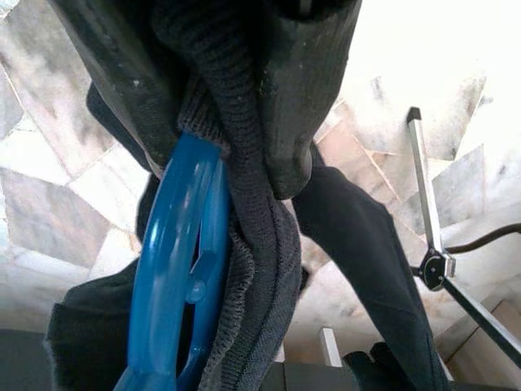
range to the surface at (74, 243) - 96.0 centimeters
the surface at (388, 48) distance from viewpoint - 72.4 centimeters
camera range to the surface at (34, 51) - 70.1 centimeters
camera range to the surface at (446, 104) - 79.1 centimeters
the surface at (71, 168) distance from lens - 84.2 centimeters
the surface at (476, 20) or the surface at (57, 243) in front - The surface at (476, 20)
